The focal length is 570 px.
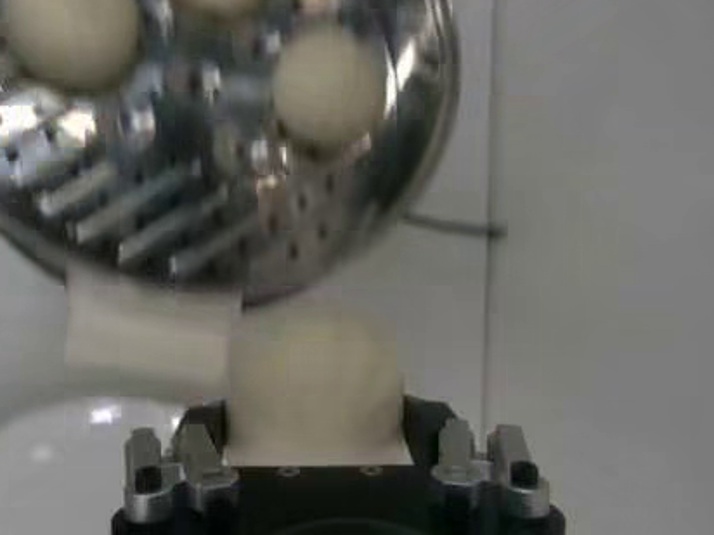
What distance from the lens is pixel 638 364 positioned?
0.61 m

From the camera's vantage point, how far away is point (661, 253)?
643 mm

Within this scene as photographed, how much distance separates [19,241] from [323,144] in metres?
0.18

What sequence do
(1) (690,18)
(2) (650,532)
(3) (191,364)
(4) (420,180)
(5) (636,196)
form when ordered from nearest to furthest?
1. (3) (191,364)
2. (4) (420,180)
3. (2) (650,532)
4. (5) (636,196)
5. (1) (690,18)

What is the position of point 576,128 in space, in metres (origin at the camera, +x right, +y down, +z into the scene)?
(0.230, -0.147, 0.639)

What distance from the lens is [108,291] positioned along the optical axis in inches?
10.43

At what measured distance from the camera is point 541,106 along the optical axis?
629mm

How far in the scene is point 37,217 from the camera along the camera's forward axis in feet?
1.01

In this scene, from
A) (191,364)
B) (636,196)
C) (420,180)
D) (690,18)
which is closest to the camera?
(191,364)

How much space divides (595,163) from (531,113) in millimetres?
89

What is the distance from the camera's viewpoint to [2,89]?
315mm

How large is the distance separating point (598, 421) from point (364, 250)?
397 millimetres

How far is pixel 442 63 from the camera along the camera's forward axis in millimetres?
329

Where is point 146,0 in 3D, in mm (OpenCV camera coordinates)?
(-135, -171, 356)

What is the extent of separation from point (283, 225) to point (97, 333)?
137 millimetres

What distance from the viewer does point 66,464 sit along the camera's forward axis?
0.41m

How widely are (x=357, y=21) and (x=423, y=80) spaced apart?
7.2cm

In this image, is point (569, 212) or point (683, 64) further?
point (683, 64)

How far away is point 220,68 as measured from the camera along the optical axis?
36.1 cm

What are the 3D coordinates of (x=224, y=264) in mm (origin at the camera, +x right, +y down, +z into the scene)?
(-82, -2, 345)

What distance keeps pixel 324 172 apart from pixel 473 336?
0.26 meters

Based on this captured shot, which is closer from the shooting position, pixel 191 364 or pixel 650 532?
pixel 191 364
